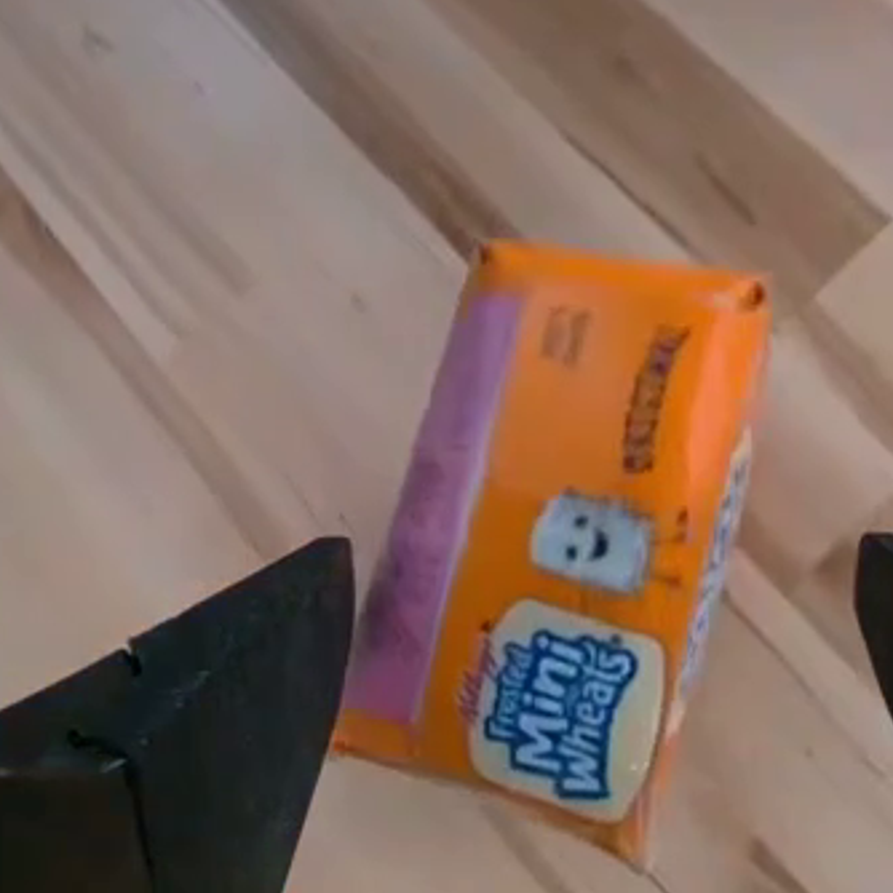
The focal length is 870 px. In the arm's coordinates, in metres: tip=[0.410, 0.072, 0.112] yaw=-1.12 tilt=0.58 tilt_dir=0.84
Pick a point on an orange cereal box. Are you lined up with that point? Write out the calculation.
Orange cereal box: at (549, 576)
Where the gripper would land: (617, 568)
Error right in the picture: about -0.007 m
Error up in the picture: about -0.001 m
Picture right, in the arm's axes = (cos(yaw), sin(yaw)) = (cos(-1.12), sin(-1.12)) = (0.436, -0.900)
Picture up, in the arm's axes = (-sin(yaw), cos(yaw)) = (0.900, 0.436)
Move = error right * picture right + error up * picture up = -0.007 * (0.436, -0.900) + (-0.001) * (0.900, 0.436) = (-0.004, 0.006) m
New position = tip + move = (0.410, 0.072) + (-0.004, 0.006) = (0.406, 0.078) m
Distance to move = sqrt((-0.004)^2 + 0.006^2) = 0.007 m
Lined up (within 0.02 m)? 0.007 < 0.02, so yes
